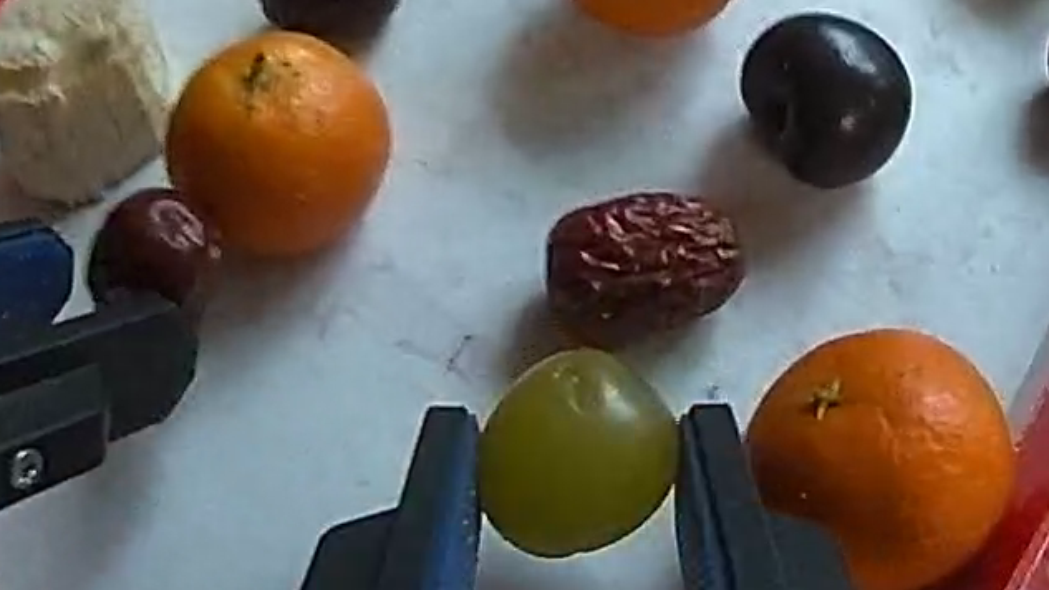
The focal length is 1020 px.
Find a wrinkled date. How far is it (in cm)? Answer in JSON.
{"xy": [650, 262], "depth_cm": 14.4}
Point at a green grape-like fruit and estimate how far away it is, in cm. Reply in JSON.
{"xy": [577, 441], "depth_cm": 11.2}
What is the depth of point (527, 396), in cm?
11.7
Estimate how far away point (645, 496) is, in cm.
11.3
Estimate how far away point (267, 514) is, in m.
0.14
